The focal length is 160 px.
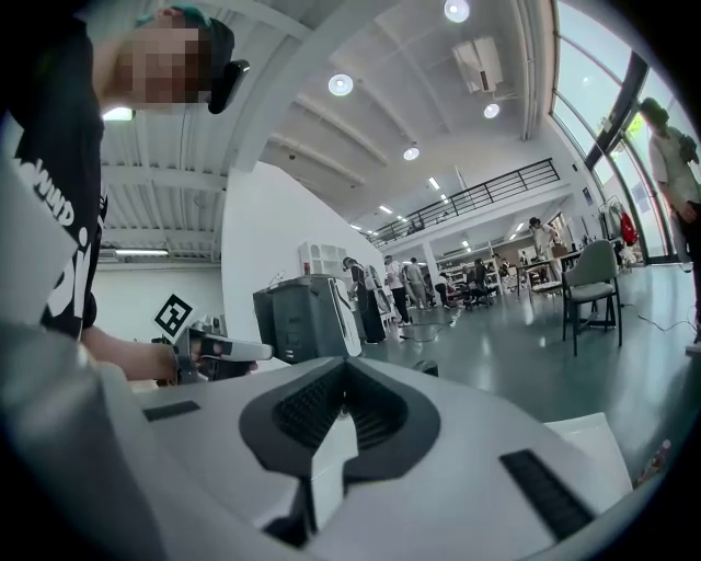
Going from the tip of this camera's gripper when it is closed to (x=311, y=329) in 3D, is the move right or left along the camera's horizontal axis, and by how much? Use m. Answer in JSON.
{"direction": "left", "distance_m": 0.285}

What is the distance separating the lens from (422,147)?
16.256 ft

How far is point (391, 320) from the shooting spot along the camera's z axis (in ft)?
13.534

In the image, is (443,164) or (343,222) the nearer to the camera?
(343,222)

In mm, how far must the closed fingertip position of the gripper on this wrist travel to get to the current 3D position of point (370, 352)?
2319

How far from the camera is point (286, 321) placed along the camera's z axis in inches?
51.73

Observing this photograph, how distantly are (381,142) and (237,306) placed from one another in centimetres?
682.9

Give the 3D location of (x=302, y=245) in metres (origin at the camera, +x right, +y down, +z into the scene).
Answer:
(-0.810, -0.554, 2.822)

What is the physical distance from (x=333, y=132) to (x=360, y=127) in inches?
36.72

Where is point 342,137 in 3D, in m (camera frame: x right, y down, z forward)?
(-0.230, -4.903, 4.768)

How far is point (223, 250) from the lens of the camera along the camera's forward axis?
4.091 feet

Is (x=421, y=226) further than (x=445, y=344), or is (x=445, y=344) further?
(x=421, y=226)

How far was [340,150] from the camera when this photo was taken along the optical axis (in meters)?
5.291

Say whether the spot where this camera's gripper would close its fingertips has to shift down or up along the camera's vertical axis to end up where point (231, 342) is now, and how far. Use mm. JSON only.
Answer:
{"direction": "down", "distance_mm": 43}

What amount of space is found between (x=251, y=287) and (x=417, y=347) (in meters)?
2.079

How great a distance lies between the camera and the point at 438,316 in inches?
140.77

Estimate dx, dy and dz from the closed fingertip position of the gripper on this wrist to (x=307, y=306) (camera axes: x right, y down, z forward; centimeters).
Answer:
(-32.4, 17.7, 117.5)

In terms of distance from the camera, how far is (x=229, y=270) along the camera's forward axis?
1.263 m

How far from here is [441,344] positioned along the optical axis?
1.887 metres

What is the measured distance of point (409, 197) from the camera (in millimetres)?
7347

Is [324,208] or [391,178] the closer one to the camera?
[324,208]

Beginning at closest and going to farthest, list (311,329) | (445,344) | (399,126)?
(311,329) → (445,344) → (399,126)

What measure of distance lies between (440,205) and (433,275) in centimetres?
302.2

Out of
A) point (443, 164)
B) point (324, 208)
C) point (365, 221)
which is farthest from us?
point (365, 221)

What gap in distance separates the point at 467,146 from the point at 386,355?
23.797ft

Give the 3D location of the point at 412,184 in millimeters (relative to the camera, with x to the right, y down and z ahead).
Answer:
(2694, -3942, 6224)

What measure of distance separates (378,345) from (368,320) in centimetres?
43.0
